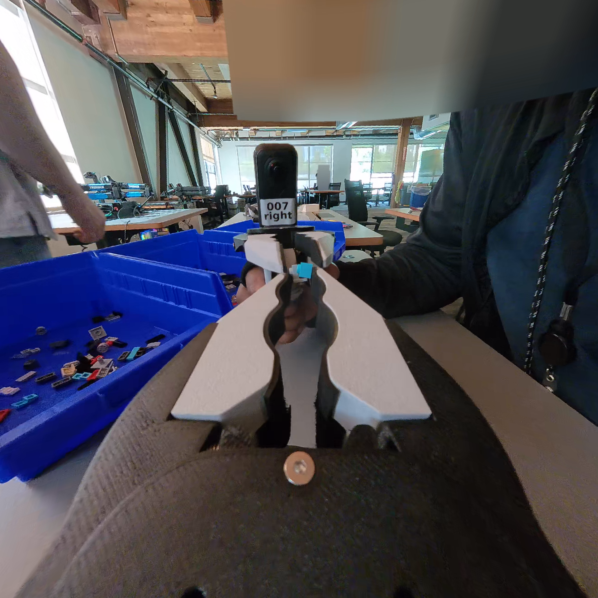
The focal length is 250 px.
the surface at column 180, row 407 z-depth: 0.066 meters.
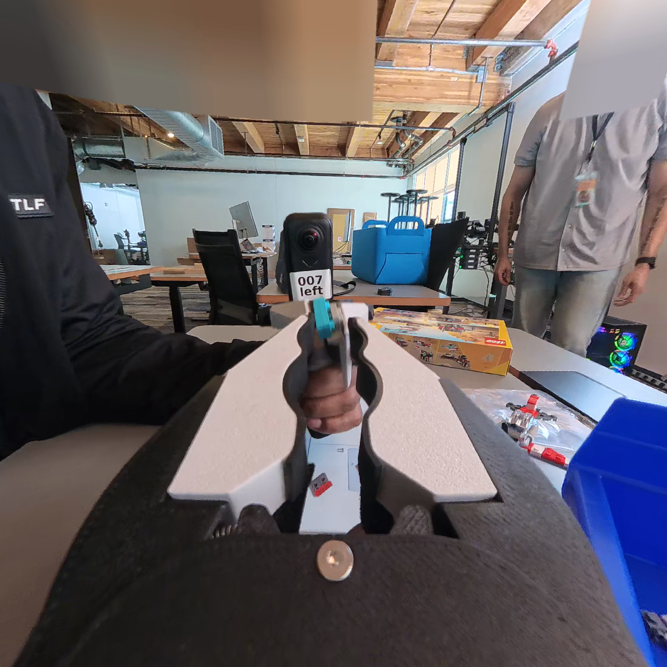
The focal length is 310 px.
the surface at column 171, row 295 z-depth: 2.711 meters.
